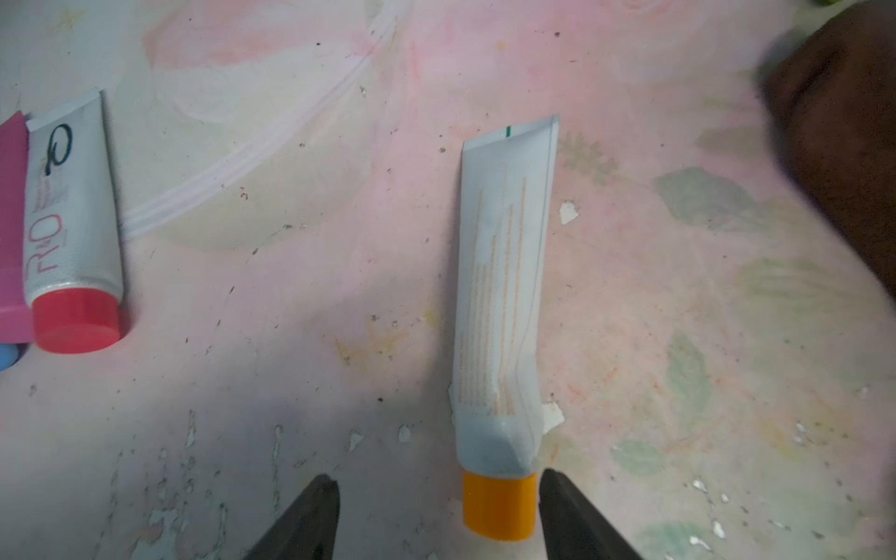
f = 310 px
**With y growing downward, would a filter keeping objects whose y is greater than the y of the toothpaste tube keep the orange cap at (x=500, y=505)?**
yes

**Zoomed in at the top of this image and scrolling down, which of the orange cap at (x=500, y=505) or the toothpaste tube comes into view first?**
the toothpaste tube

